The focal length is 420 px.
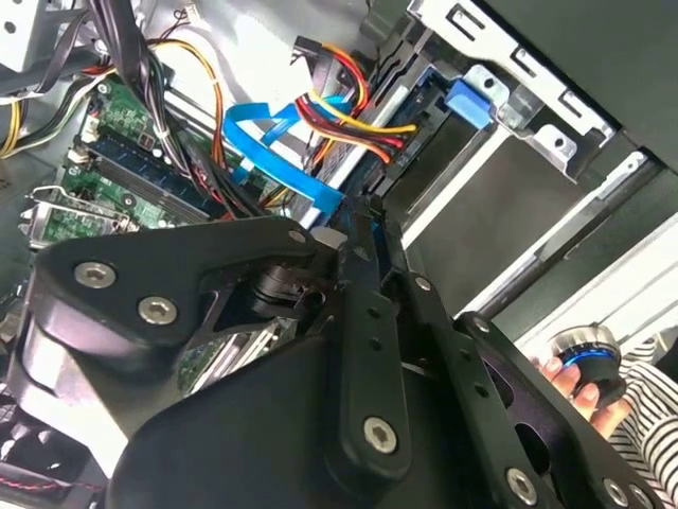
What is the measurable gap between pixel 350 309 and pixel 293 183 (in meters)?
0.09

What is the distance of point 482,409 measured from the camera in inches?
3.04

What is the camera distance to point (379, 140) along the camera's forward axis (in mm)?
159

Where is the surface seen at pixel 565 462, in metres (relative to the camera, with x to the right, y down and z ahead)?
(0.047, 0.044, 0.086)

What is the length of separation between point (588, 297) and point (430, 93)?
32.5cm

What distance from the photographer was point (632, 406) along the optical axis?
66.8cm

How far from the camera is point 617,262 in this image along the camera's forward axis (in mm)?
166

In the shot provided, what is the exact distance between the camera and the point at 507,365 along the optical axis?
0.346ft

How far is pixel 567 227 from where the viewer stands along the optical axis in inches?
6.42

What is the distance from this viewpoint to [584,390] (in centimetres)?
37.2

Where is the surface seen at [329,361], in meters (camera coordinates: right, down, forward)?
(-0.001, 0.020, 0.079)

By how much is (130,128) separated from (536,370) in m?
0.30

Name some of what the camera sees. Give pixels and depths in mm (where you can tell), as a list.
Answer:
- striped sleeve [648,416]: 646 mm
- flat blue disk wire [273,163]

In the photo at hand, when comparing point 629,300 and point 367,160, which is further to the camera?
point 629,300

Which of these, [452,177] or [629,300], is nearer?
[452,177]

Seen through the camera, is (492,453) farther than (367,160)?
No

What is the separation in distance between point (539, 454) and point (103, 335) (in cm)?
9.3

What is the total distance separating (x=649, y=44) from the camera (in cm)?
12.3
